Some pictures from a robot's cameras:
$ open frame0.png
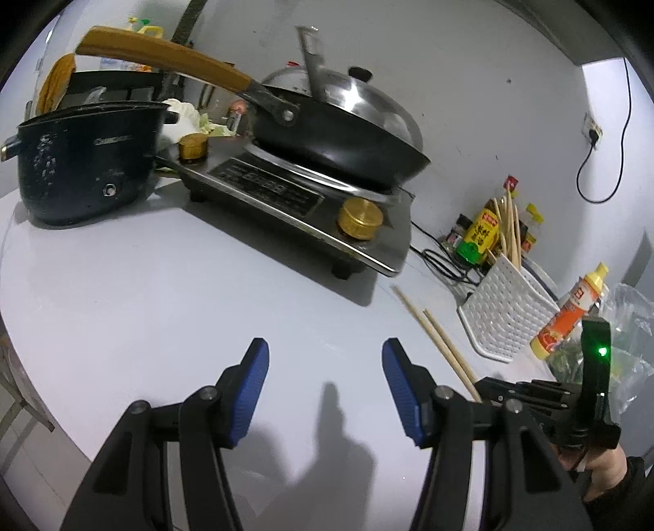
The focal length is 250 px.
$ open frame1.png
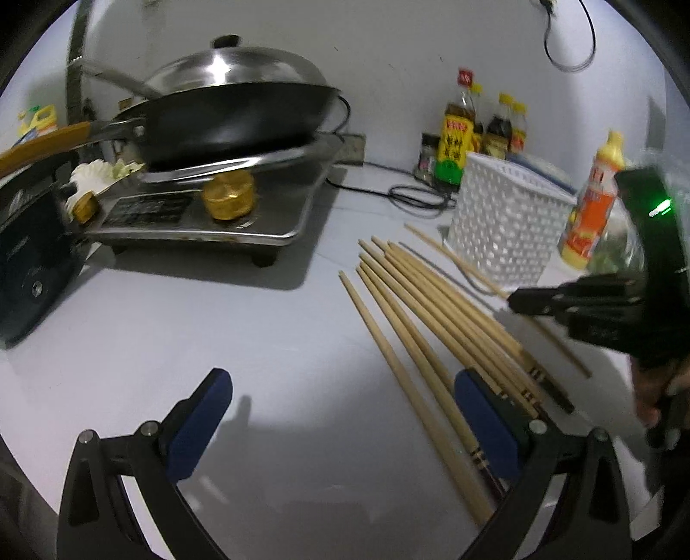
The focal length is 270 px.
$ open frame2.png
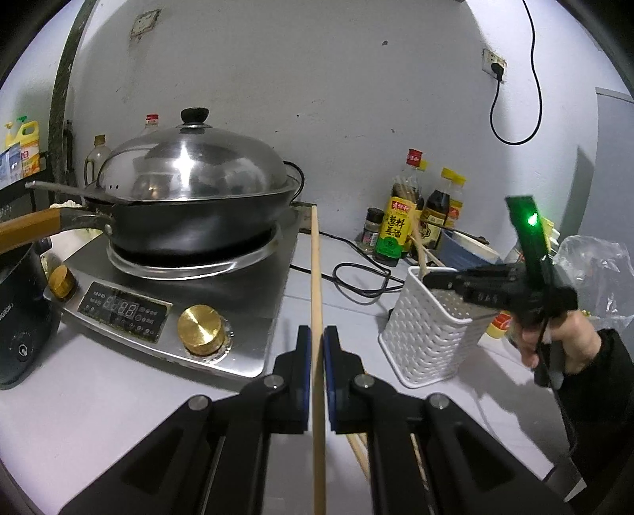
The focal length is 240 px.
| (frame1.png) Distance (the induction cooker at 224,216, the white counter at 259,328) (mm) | 86 |
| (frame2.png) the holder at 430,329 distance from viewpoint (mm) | 228 |
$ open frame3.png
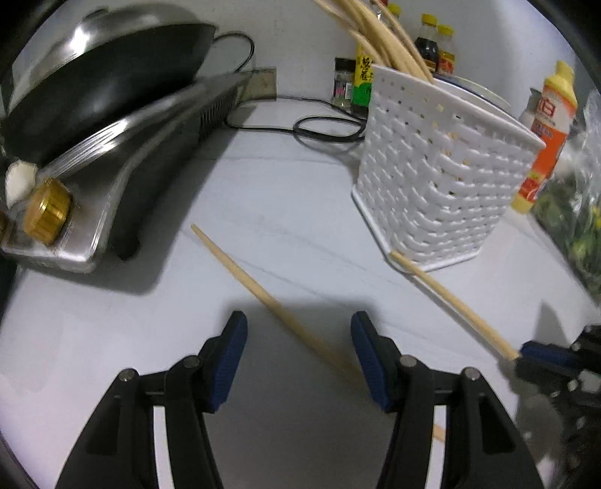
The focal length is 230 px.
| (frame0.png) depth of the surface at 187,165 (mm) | 241 |
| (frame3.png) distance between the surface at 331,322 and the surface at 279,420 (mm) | 63 |
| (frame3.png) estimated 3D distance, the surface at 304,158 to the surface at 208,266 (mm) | 161 |
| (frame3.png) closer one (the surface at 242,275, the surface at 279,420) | surface at 279,420 |
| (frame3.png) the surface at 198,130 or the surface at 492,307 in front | surface at 492,307 |
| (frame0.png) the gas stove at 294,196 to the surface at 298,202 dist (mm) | 11 |
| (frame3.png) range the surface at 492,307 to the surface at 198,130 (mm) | 330 |
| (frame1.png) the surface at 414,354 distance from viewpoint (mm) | 177 |
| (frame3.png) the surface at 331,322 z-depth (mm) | 128 |
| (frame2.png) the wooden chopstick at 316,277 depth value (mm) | 156 |
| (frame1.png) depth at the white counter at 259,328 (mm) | 191 |
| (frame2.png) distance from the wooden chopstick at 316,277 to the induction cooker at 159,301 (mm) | 168 |
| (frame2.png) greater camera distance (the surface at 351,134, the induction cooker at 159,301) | surface at 351,134 |
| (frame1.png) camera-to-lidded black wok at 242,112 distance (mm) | 194 |
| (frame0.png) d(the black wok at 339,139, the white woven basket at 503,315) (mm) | 292 |
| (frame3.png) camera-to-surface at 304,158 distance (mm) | 240 |
